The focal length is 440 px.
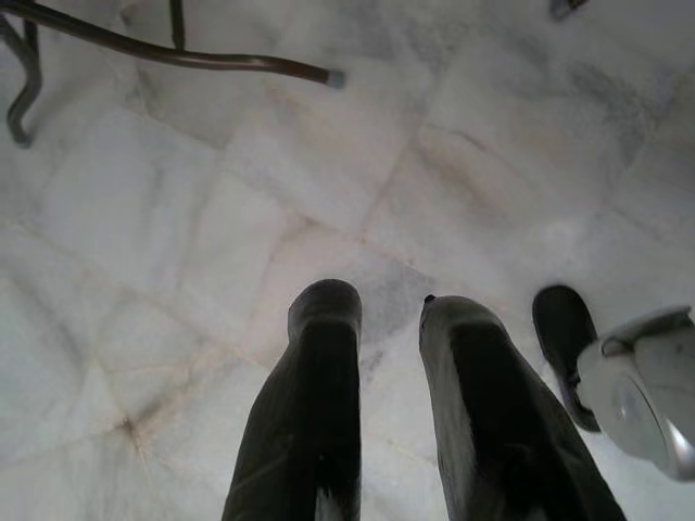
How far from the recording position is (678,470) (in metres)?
0.27

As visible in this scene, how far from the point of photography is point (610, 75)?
0.58 m

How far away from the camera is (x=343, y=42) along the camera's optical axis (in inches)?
25.93

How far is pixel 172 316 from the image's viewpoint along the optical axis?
0.73m

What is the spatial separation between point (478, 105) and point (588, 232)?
0.23 m

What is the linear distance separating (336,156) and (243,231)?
0.19 meters

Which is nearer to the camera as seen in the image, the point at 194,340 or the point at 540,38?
the point at 540,38

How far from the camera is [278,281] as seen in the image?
2.243ft

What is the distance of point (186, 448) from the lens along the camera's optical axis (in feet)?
2.36

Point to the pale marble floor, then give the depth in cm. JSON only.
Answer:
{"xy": [194, 217], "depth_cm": 72.2}

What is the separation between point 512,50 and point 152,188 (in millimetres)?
605

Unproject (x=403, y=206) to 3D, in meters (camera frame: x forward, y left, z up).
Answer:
(0.640, -0.074, 0.080)

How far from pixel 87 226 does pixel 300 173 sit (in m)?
0.42

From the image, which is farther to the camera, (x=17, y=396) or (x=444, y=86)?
(x=17, y=396)

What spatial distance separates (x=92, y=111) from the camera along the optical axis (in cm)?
80.8

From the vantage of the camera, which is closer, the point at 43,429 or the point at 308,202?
the point at 308,202

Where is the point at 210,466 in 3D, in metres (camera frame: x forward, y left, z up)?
(0.707, 0.229, -0.329)

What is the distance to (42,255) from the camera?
81.9 centimetres
